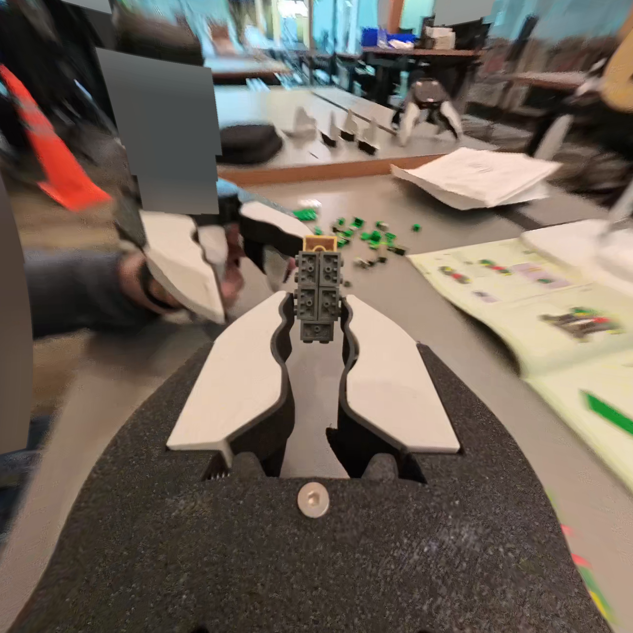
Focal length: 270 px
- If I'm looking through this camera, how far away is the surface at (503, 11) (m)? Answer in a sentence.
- I'd estimate 3.65 meters.
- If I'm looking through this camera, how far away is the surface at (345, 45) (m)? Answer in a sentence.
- I'd estimate 4.11 meters.
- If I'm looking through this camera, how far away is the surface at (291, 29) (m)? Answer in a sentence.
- I'd estimate 4.99 meters.
